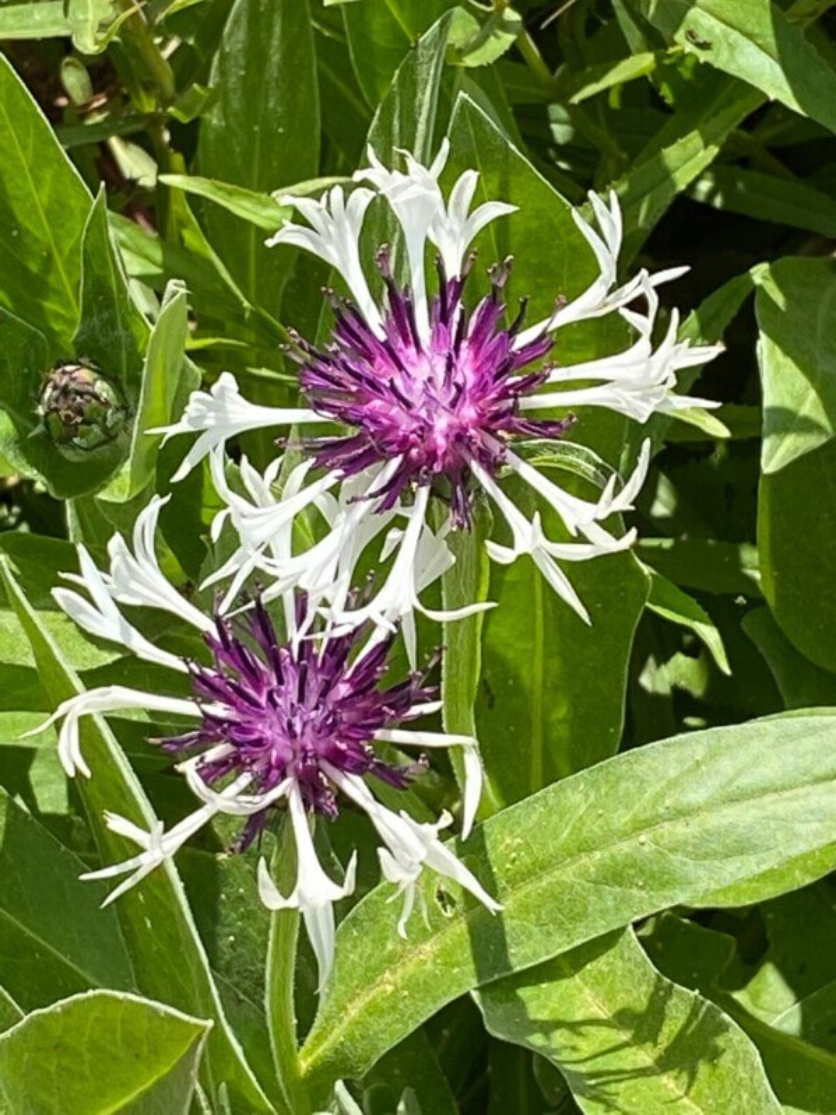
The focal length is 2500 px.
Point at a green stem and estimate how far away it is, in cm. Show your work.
Location: (467, 642)
Opposite edges: (476, 511), (481, 816)
Size in the image = √((481 - 476)² + (816 - 511)²) = 305 px
Real size ≈ 3.1 cm
Depth = focal length · real size / size in the image = 2500 · 3.1 / 305 = 25.4 cm
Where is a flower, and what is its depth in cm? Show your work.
Location: (441, 395)
Opposite edges: (227, 571), (621, 239)
Size in the image = √((621 - 227)² + (571 - 239)²) = 515 px
Real size ≈ 5.1 cm
Depth = focal length · real size / size in the image = 2500 · 5.1 / 515 = 24.8 cm
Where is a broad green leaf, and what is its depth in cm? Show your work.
Location: (554, 644)
Opposite edges: (470, 101), (565, 772)
Size in the image = √((565 - 470)² + (772 - 101)²) = 678 px
Real size ≈ 7.7 cm
Depth = focal length · real size / size in the image = 2500 · 7.7 / 678 = 28.4 cm
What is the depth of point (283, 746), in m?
0.244
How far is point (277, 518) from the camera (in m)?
0.246
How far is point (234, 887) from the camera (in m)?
0.290
